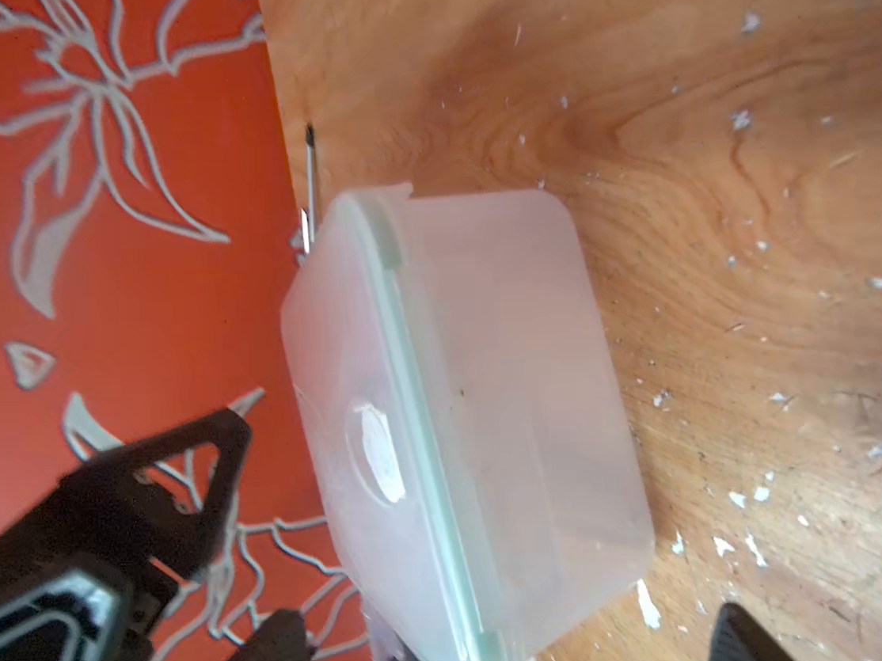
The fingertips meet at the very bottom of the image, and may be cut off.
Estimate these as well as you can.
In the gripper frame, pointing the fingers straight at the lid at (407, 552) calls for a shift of 3.1 cm to the left and 3.6 cm down.
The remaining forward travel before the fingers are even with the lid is 5.0 cm.
